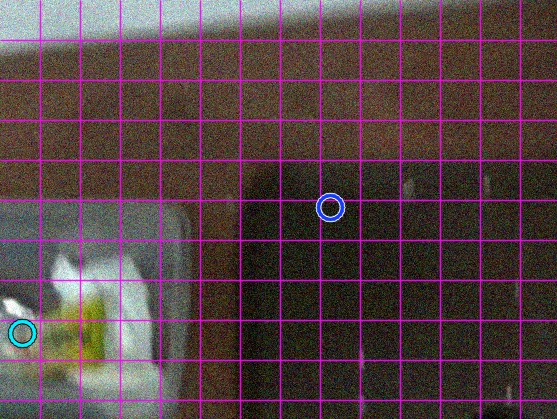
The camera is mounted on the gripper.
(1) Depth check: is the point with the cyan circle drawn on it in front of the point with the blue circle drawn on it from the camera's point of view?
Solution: yep
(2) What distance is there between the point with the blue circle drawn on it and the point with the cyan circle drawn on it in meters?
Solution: 0.260 m
